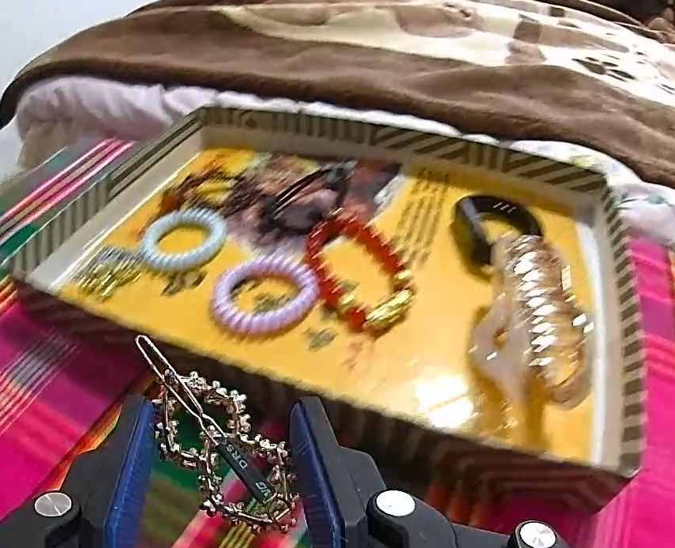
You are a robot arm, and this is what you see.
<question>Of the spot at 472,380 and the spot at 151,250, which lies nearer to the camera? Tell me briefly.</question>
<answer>Pretty sure it's the spot at 472,380.</answer>
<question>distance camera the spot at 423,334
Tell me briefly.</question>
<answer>Roughly 23.8 centimeters.</answer>
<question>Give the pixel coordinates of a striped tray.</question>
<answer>379,423</answer>
